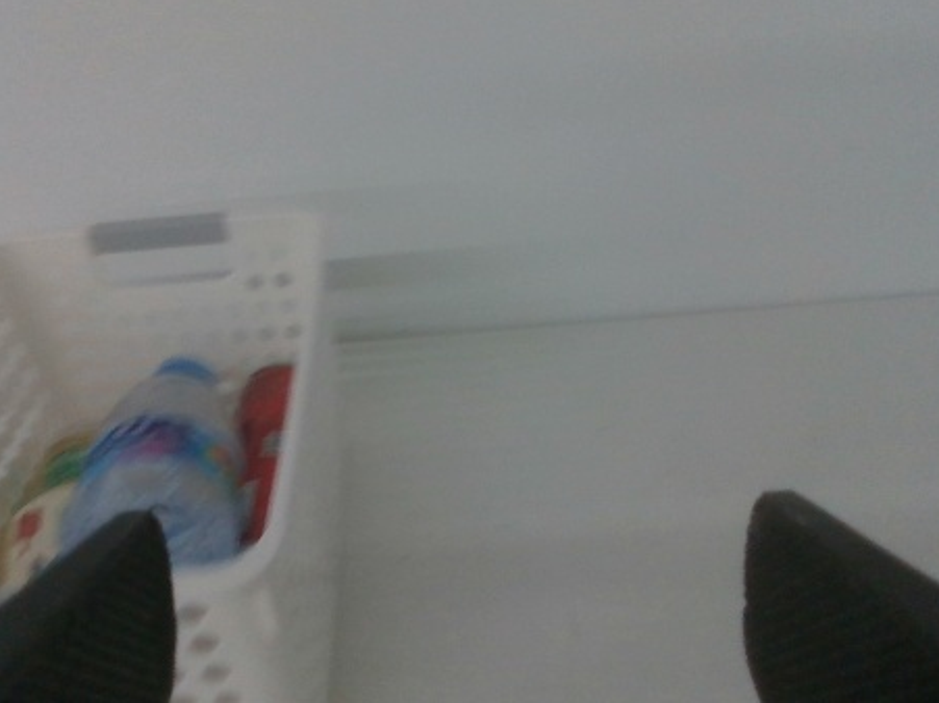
The approach depth from the fingertips to the yellow tea bottle seen at (44, 527) is about 27 cm.
Measured from the fingertips, the dustbin seen at (294, 433) is 20 cm away.
Seen from the wrist camera, the yellow tea bottle seen at (44, 527) is offset from the fingertips by 18 cm left.
